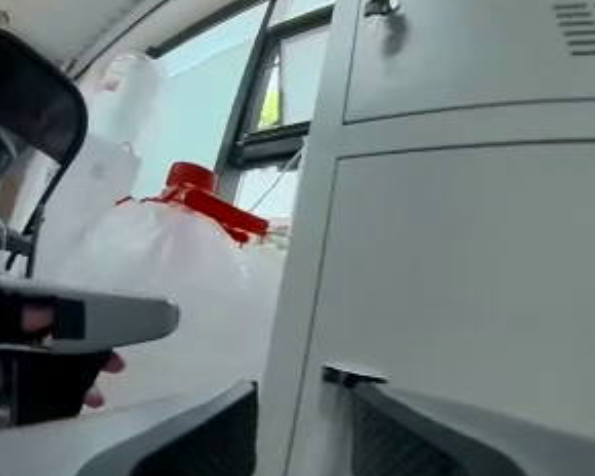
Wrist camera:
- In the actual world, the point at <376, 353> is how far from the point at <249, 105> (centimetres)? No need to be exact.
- I'd say 150 centimetres.
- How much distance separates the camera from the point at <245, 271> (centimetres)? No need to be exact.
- Close to 31 centimetres.
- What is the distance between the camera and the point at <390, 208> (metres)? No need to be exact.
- Close to 0.19 metres.
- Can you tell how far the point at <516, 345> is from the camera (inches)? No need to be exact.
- 5 inches, roughly.
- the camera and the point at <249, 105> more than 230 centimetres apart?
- no
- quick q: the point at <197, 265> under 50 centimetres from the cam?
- yes
